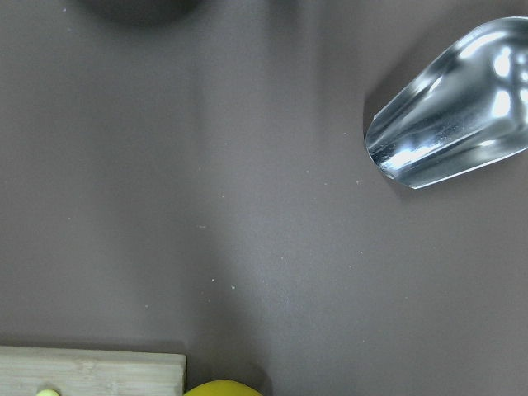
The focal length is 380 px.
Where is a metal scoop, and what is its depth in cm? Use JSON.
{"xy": [457, 120], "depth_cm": 29.8}
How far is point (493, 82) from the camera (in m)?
0.292
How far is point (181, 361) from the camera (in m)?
0.348
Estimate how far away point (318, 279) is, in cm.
34.7
